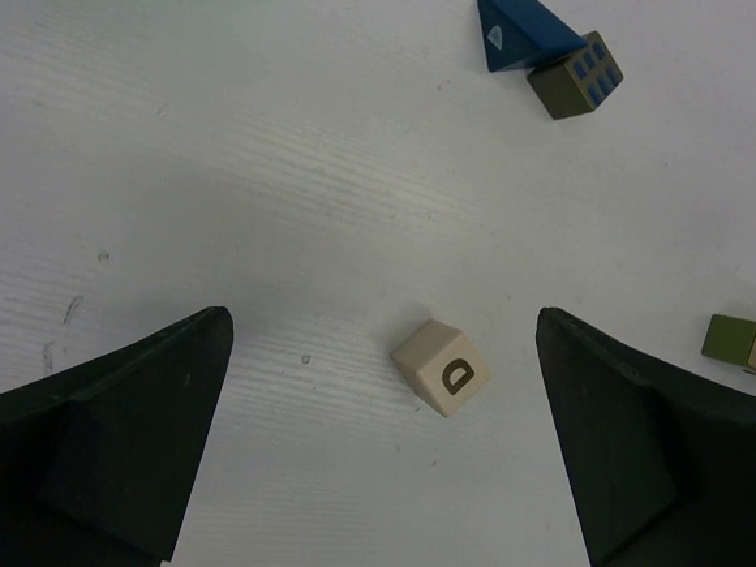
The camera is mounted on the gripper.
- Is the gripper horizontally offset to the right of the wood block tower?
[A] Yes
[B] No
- [B] No
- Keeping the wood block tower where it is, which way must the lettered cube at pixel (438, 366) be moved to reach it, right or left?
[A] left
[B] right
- [B] right
